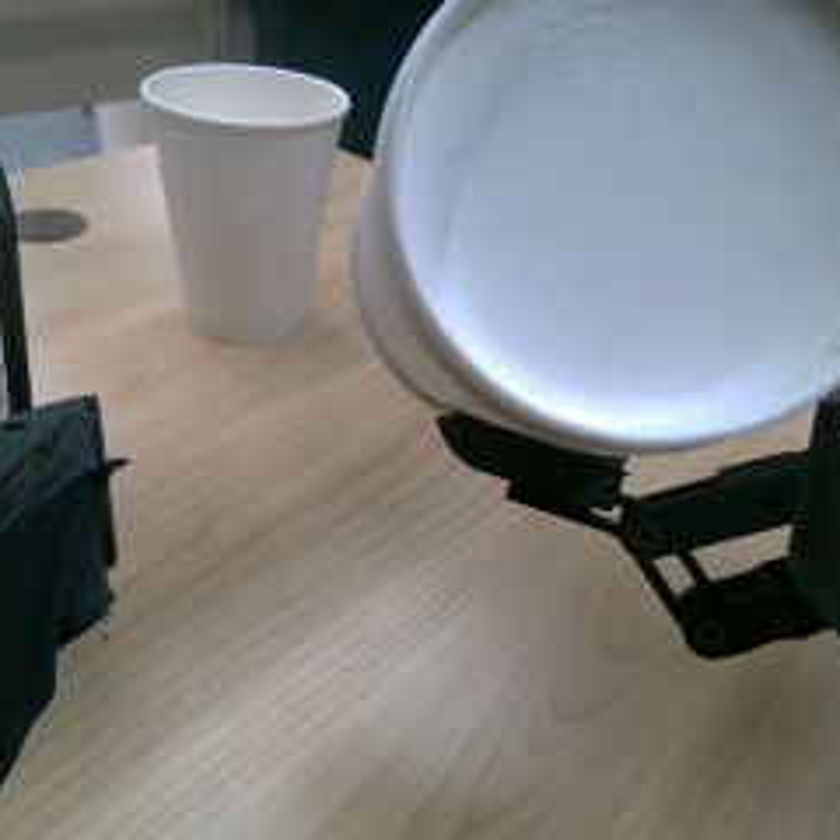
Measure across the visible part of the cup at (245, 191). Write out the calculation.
True span ≈ 12.9 cm
Endpoints: (245, 68), (245, 341)
Apparent span = 341 - 68 = 273 px
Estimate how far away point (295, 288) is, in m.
0.358
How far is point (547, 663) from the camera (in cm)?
24.0
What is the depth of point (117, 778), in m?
0.198
